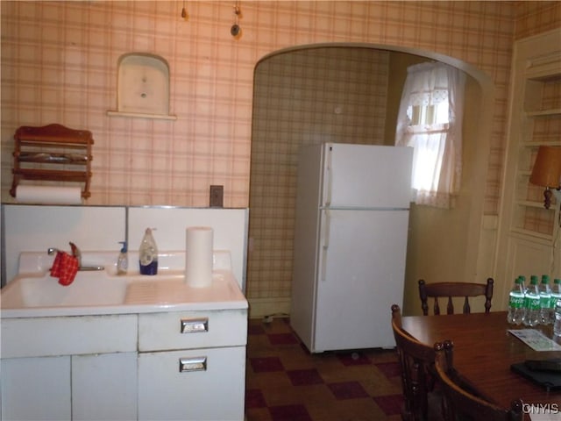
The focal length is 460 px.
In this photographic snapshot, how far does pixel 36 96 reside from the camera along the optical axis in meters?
2.26

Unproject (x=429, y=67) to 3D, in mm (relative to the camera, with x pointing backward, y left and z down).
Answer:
(-3590, -1178, -1130)

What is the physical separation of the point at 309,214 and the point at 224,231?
1118mm

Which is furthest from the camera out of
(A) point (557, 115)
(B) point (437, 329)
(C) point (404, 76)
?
(C) point (404, 76)

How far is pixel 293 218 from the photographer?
4.16 meters

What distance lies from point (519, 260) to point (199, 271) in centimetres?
205

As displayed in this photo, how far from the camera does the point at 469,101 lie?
328 centimetres

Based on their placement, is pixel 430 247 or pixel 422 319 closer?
pixel 422 319

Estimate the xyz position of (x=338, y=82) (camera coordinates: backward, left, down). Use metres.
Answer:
(-4.16, -0.53, -1.17)

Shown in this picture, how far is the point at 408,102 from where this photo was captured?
151 inches

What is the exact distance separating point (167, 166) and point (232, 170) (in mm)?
350

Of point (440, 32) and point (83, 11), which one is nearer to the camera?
point (83, 11)

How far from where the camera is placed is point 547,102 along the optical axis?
9.41ft

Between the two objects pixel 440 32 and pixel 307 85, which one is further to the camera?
pixel 307 85

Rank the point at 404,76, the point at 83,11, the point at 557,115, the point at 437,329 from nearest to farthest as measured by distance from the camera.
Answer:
the point at 437,329 → the point at 83,11 → the point at 557,115 → the point at 404,76

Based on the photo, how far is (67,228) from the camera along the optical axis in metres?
2.31

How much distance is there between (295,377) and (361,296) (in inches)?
30.4

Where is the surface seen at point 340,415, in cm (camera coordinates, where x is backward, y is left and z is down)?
(-263, -35, 118)

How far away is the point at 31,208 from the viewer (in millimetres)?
2273

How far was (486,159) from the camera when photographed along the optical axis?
3.05 meters

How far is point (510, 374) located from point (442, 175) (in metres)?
2.18

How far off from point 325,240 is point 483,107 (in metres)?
1.41

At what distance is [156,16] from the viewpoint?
92.0 inches
